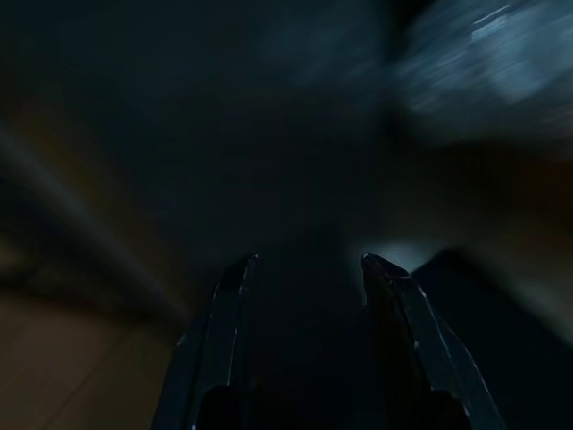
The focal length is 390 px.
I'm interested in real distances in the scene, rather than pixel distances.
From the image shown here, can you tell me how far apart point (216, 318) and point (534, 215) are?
95.6 centimetres

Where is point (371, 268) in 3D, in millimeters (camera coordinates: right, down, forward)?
(24, 15, 109)

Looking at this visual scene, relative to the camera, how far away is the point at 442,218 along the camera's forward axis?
856 millimetres

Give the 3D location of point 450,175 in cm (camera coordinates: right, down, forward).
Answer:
(35.8, -8.6, 83.6)

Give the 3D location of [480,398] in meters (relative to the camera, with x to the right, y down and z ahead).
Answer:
(0.033, 0.031, 0.065)

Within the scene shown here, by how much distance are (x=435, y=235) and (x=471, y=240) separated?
0.308ft

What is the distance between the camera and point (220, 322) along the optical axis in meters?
0.079

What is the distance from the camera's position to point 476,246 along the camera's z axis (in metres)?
0.878

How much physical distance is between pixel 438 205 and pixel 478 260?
0.536 ft

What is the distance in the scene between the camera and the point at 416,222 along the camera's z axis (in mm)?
832

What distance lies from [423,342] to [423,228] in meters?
0.819

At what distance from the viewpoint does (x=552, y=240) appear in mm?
850

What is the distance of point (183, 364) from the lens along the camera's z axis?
0.070 metres

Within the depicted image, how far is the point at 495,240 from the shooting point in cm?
87.1

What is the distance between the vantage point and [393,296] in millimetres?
86

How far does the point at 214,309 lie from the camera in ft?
0.273

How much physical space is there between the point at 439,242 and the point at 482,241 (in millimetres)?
103
